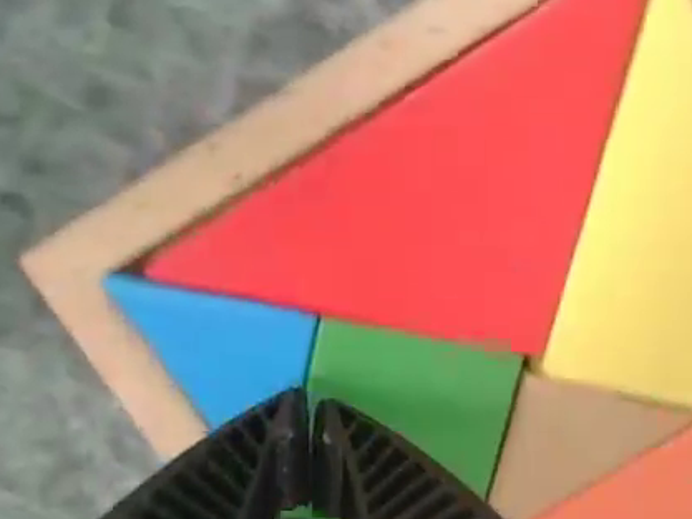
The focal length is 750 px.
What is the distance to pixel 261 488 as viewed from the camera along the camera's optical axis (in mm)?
103

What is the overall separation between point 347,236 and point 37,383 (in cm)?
5.7

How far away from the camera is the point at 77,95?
4.69 inches

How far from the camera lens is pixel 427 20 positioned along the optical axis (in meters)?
0.119

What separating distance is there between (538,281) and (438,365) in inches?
0.85

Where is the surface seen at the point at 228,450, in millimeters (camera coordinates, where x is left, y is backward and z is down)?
(16, -105, 27)

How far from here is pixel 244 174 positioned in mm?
119

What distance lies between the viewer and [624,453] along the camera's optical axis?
0.131 metres

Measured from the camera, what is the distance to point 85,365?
0.126 m

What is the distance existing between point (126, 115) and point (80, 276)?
2.7 centimetres

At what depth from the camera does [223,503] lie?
96 millimetres

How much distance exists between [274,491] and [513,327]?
0.048 m

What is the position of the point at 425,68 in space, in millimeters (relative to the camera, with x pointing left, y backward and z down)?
(-12, -120, -30)

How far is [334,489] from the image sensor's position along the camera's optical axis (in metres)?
0.111

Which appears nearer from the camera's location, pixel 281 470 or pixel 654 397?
pixel 281 470

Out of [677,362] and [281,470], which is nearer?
[281,470]

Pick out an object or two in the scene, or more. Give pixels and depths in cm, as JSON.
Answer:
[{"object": "tray", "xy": [238, 164], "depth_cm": 11.9}]
